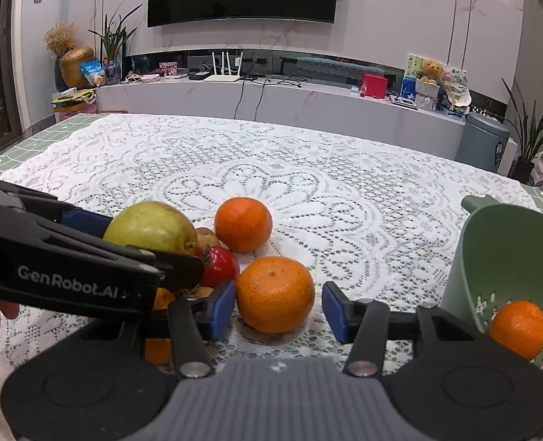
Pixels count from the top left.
In terms of depth, which comes first from the camera: the orange seen at x=275, y=293 or the grey bin seen at x=482, y=140? orange
The point at x=502, y=83 is further than the green bowl seen at x=513, y=252 by how much in cm? Number only. 104.0
Quick check: how far is the red fruit seen at x=219, y=266 from the orange seen at x=275, y=293 in cm? Number only. 4.3
the depth at the white TV bench seen at x=284, y=104 in cm? Number only. 146.1
Need depth of the red fruit seen at x=219, y=266 from the camera. [cm] Number only. 17.5
Order the point at x=144, y=124 and the point at x=473, y=84 by distance to the camera: which is closest? point at x=144, y=124
Please give distance of the green bowl seen at x=513, y=252 from the point at x=502, y=83. [cm] Number only. 186.4
Can you tell how far the point at x=412, y=111 is from the camera in cm? Number only. 128.9
